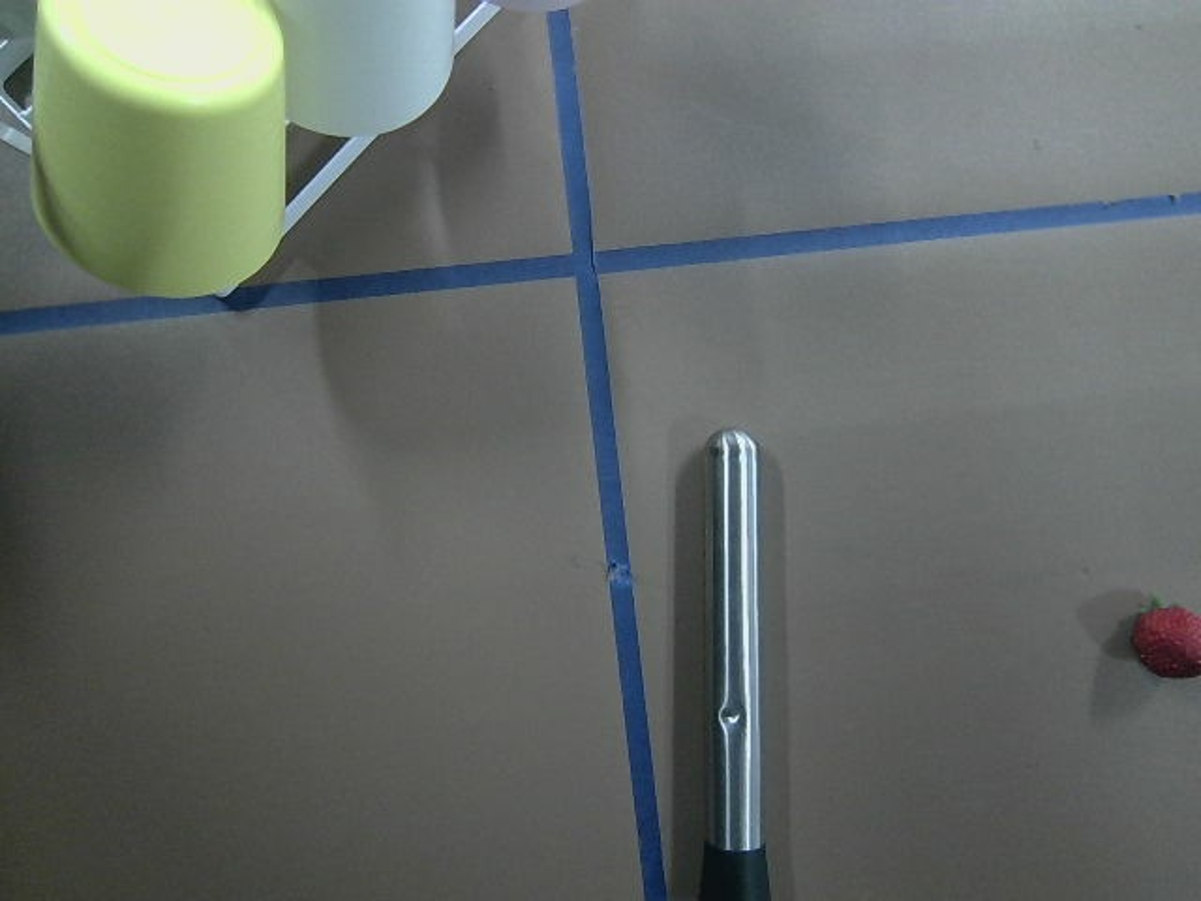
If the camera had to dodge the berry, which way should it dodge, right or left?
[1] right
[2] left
2
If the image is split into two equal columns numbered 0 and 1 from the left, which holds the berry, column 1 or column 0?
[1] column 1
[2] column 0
1
